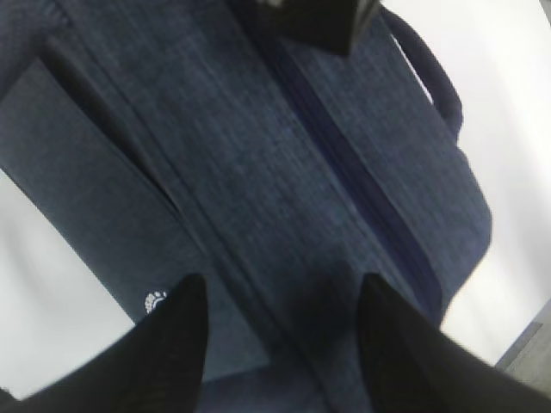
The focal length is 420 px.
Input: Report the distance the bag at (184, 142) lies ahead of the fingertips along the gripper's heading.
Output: About 1.1 centimeters, forward only.
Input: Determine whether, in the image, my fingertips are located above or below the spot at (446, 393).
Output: In the image, the fingertips are above the spot at (446, 393).
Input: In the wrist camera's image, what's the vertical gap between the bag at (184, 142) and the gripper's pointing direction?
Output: Should be 4.8 centimeters up.
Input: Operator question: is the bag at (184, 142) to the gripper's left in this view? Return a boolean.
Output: True
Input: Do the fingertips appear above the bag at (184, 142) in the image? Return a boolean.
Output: False.
